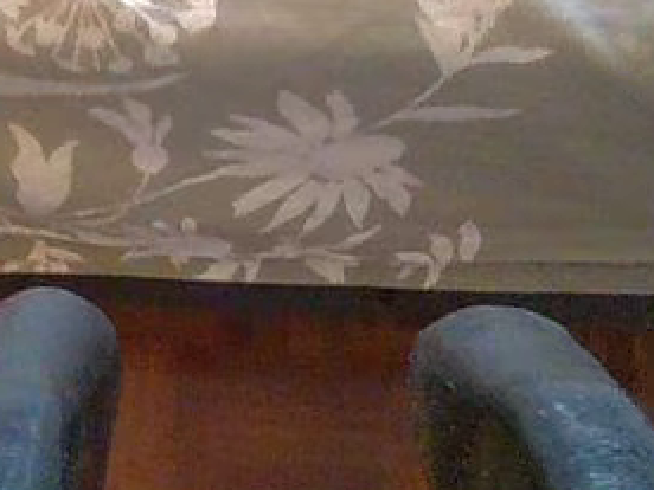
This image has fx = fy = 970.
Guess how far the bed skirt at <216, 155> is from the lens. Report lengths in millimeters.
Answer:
I'd say 385 mm.
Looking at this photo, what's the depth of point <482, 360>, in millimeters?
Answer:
Estimated at 89 mm.
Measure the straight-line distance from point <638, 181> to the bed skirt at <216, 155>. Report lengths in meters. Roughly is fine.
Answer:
The distance is about 0.16 m.
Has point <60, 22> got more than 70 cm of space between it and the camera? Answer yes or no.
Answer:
No
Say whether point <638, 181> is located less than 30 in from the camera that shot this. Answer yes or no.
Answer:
Yes
